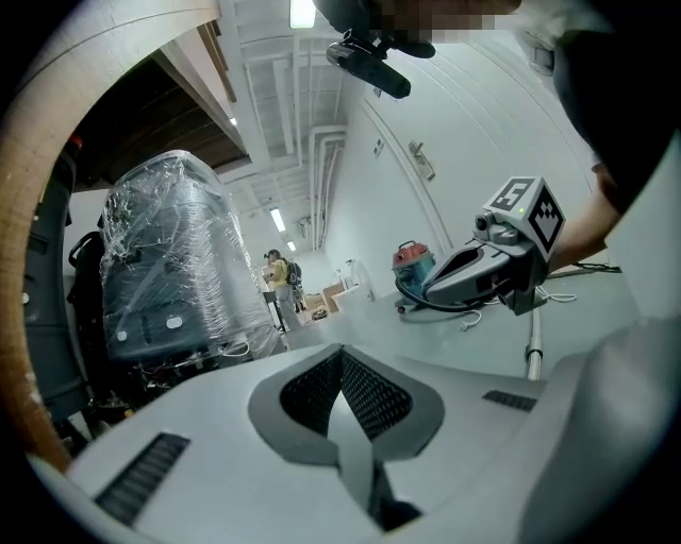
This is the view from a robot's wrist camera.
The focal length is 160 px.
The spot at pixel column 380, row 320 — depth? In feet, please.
4 ft

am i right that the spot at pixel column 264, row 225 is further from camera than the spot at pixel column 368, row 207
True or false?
true

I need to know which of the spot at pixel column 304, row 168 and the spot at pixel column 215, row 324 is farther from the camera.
the spot at pixel column 304, row 168

